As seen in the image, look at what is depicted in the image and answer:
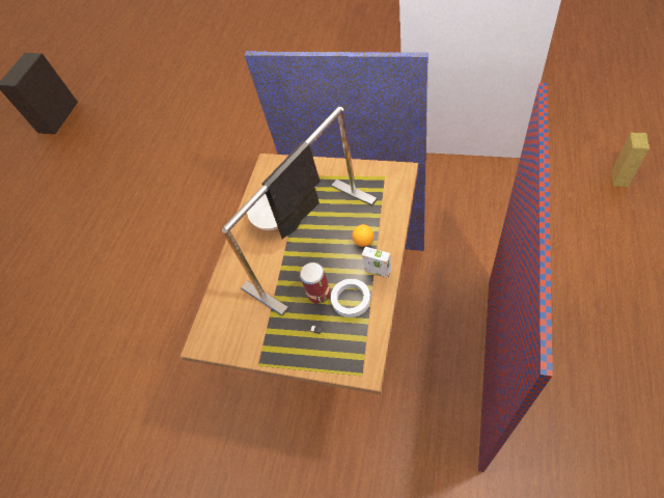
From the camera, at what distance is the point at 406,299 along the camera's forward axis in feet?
7.073

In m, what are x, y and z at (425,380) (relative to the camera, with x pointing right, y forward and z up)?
(0.378, 1.949, -0.528)

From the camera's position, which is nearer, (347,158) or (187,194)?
(347,158)

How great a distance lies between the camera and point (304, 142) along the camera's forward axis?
120.4cm

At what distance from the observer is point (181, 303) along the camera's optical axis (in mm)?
2318

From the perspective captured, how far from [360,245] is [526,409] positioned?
0.612 m

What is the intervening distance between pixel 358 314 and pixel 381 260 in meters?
0.159

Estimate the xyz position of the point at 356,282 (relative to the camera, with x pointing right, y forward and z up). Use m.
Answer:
(0.068, 1.348, -0.094)

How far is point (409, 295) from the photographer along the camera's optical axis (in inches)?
85.22

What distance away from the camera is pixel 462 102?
2276 mm

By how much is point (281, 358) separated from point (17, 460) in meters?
1.507

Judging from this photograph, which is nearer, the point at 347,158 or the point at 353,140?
the point at 347,158

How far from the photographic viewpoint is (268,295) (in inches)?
54.39

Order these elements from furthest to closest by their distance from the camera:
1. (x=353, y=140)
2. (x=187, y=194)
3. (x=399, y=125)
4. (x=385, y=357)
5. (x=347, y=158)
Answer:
(x=187, y=194) → (x=353, y=140) → (x=399, y=125) → (x=347, y=158) → (x=385, y=357)

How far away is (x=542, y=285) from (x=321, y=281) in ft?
1.779

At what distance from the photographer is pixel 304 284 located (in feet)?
4.193

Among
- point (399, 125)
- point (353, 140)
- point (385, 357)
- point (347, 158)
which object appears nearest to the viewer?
point (385, 357)

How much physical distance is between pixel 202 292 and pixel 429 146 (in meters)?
1.378

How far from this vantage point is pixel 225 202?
2.625m

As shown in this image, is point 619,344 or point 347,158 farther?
point 619,344

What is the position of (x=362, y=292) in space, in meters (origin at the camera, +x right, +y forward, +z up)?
(0.085, 1.348, -0.120)

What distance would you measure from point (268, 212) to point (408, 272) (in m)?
0.899

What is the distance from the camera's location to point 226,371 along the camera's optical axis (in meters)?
2.094
